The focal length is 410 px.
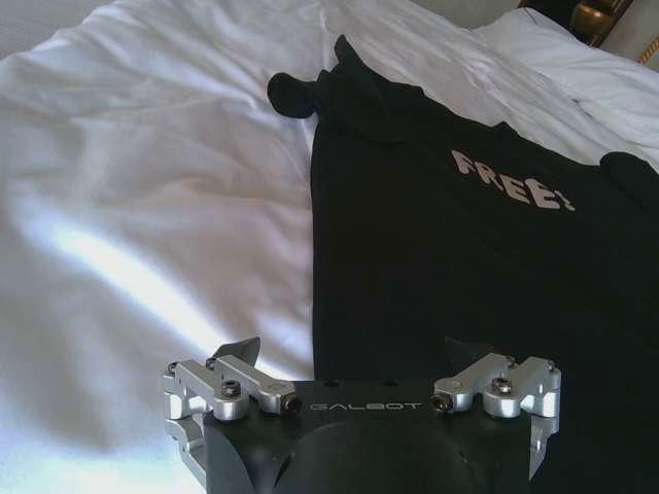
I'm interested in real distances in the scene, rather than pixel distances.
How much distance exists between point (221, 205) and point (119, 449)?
16.1cm

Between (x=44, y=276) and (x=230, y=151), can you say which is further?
(x=230, y=151)

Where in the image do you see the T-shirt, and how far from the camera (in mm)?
[463, 268], 332 mm

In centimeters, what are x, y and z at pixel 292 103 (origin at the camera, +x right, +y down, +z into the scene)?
(-3.8, -14.6, 39.6)

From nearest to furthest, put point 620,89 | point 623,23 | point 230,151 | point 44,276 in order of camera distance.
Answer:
point 44,276, point 230,151, point 620,89, point 623,23

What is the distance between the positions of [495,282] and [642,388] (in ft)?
0.422

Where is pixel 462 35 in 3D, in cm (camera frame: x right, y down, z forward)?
(41.3, -68.5, 126.9)

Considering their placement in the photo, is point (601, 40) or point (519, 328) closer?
point (519, 328)

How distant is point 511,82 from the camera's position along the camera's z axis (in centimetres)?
91.8

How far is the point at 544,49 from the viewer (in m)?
1.281

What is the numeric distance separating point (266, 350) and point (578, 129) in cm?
90.0

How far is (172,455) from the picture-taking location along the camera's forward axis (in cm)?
17.6

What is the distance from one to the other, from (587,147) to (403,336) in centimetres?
71.7

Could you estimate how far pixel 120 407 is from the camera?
182 millimetres

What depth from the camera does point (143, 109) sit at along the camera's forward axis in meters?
0.335

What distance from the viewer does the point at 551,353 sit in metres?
0.299

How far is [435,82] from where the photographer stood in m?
0.717

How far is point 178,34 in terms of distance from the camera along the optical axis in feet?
1.512
